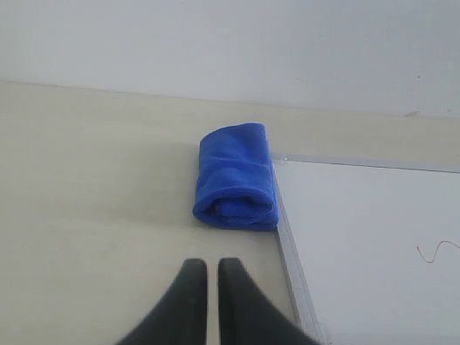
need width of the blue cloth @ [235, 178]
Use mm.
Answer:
77
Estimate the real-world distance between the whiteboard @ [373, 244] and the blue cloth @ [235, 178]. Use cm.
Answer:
15.3
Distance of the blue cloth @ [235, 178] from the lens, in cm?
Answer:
41.5
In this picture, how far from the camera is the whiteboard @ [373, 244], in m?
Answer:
0.429
